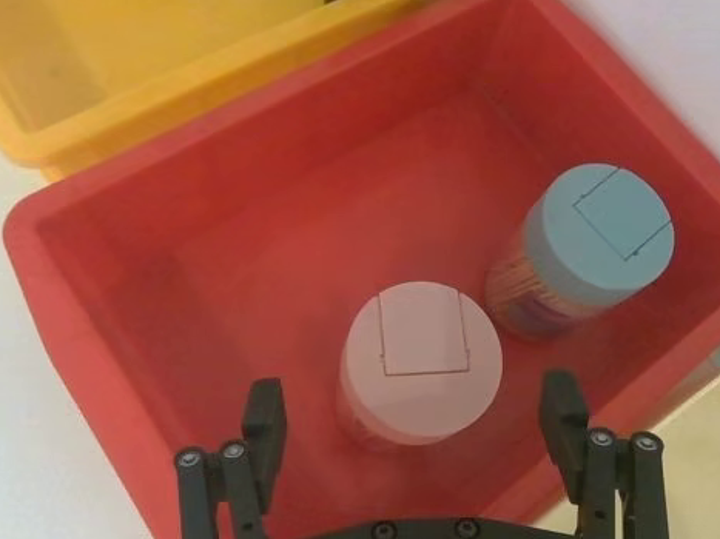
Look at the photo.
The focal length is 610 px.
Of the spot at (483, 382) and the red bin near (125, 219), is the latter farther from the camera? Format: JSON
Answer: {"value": true}
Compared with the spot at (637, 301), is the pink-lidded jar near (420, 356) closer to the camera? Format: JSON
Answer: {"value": true}
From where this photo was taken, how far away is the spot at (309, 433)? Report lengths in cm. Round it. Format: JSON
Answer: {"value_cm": 26}
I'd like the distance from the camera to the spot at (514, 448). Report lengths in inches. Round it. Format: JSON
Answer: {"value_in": 10}
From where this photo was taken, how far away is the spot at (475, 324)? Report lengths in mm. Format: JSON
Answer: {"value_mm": 191}
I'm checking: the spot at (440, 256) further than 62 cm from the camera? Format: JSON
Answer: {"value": false}
